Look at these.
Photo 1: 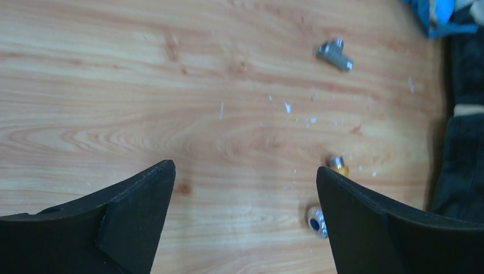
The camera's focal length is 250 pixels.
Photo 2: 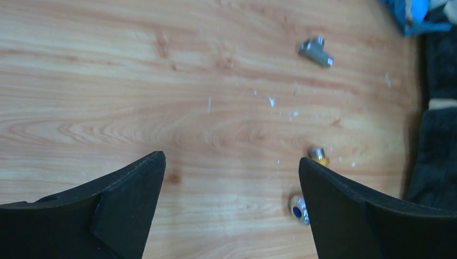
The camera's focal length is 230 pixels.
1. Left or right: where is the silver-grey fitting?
Right.
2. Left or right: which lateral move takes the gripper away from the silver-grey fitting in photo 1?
Left.
